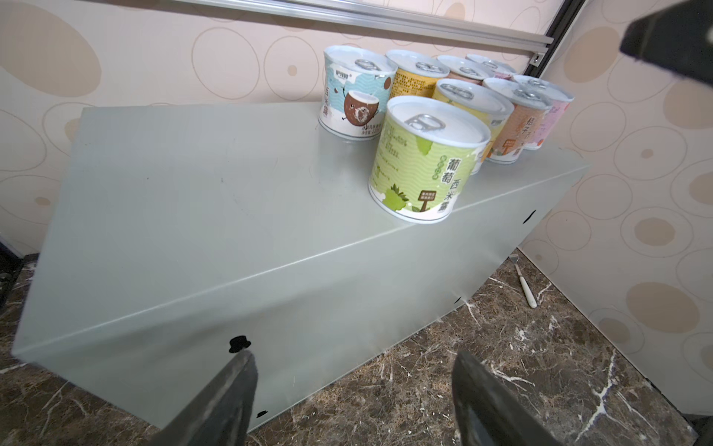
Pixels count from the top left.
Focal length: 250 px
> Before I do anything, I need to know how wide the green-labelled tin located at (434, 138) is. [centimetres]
approximately 6.7 centimetres
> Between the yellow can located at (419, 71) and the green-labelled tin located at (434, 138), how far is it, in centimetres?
approximately 14.6 centimetres
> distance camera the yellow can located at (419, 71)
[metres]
approximately 0.260 metres
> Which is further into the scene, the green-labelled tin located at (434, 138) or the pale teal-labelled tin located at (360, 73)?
the pale teal-labelled tin
